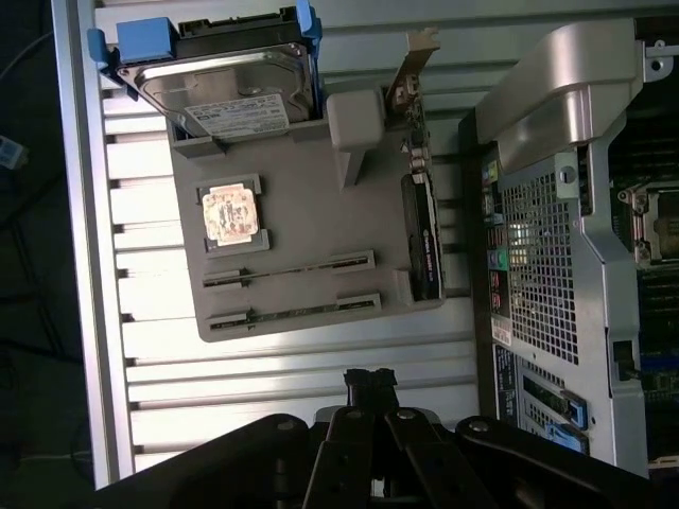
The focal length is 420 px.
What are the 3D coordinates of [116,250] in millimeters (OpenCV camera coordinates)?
(-199, -8, 371)

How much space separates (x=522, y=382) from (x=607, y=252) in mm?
179

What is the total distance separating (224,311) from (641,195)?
1.215 feet

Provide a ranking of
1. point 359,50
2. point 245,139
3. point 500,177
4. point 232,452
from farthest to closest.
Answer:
point 359,50, point 245,139, point 500,177, point 232,452

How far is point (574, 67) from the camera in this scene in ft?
0.670

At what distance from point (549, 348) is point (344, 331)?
0.167m

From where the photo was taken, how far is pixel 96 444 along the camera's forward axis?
14.64 inches

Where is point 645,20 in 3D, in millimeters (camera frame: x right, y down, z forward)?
(150, -117, 202)

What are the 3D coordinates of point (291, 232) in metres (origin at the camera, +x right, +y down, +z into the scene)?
(-0.040, -0.023, 0.361)

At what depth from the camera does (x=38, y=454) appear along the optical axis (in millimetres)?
1234

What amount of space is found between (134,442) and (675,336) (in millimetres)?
487

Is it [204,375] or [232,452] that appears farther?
[204,375]

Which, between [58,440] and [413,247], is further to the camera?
[58,440]

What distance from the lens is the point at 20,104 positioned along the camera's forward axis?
1196 millimetres

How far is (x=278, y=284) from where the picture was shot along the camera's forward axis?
0.362 meters

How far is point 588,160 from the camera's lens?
22.0cm

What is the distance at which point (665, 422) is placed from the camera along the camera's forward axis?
0.358 metres

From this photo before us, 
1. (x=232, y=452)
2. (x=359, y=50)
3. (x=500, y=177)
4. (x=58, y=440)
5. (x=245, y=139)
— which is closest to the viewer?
(x=232, y=452)

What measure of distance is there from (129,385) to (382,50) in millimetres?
377

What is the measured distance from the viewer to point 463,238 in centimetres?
37.0

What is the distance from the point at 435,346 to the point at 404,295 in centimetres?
6.5

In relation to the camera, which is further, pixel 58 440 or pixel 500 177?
pixel 58 440

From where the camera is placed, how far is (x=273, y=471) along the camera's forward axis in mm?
95
